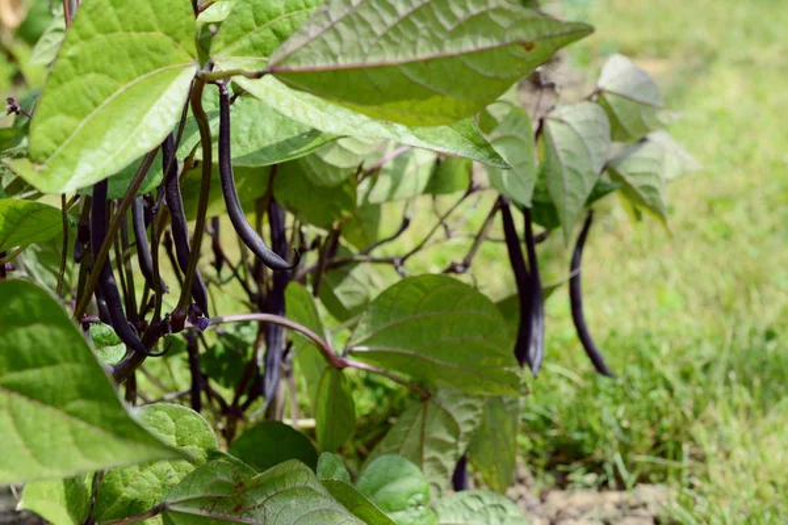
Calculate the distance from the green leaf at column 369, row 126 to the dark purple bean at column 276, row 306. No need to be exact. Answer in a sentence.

A straight line from the green leaf at column 369, row 126 to the dark purple bean at column 276, row 306 would be 34 cm long.

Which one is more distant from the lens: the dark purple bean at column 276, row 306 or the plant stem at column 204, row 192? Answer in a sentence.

As for the dark purple bean at column 276, row 306 and the plant stem at column 204, row 192, the farther away is the dark purple bean.

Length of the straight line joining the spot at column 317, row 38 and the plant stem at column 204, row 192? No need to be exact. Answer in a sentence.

The spot at column 317, row 38 and the plant stem at column 204, row 192 are 9 cm apart.

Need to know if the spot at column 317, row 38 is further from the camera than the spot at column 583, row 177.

Nope

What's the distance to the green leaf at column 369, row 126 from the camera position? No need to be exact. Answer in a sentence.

The range from the camera to the green leaf at column 369, row 126 is 63 cm.

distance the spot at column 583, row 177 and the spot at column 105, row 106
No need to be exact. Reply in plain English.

Straight-line distance, the spot at column 583, row 177 to the spot at column 105, row 106: 44 cm.

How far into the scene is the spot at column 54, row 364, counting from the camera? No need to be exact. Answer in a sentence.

From the viewpoint of this photo, the spot at column 54, row 364 is 53 cm away.

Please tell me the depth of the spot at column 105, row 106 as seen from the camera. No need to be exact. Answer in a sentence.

The estimated depth of the spot at column 105, row 106 from the camera is 56 cm.

